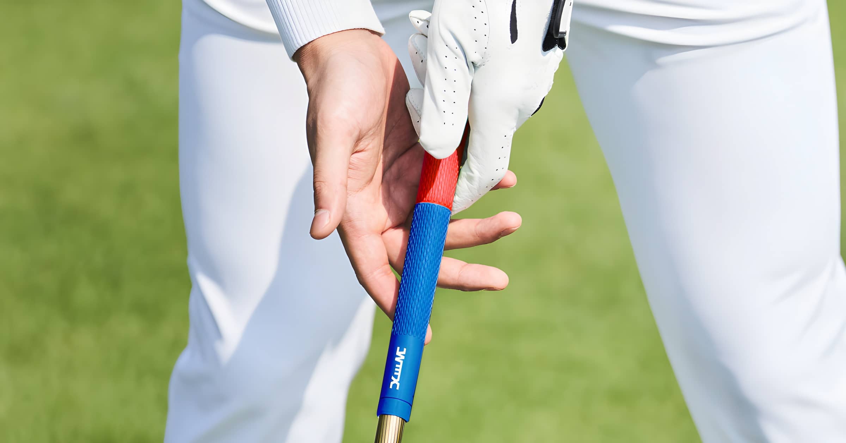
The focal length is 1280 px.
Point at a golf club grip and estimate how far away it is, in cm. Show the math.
Pixel: (420, 281)
Edges: (392, 413), (465, 129)
Apparent size = sqrt((465 - 392)**2 + (413 - 129)**2) = 293 px
True size ~ 17.5 cm
Depth = focal length * true size / apparent size = 1280 * 17.5 / 293 = 76.5 cm
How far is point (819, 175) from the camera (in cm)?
82.8
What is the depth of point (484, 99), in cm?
78.5
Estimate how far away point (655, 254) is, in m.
0.856
